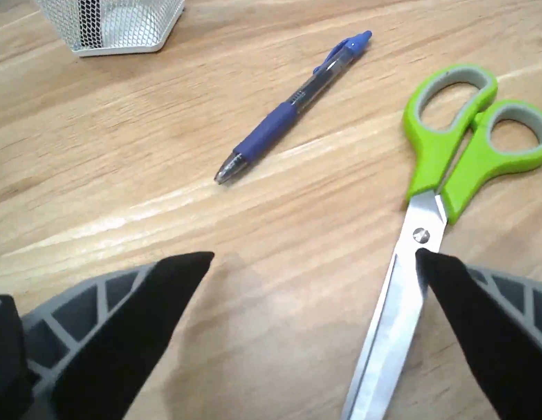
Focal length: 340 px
From the camera, how far is the shut scissors at (x=449, y=158) (metres)? Answer: 0.139
The blue pen at (x=292, y=108): more than 0.072 m from the lens or not? (yes/no) Answer: yes
I want to know how far the spot at pixel (x=325, y=218) is from the camera. In metres, please. Answer: 0.143
the spot at pixel (x=496, y=391) further than 0.04 m from cam
(yes/no) Answer: yes
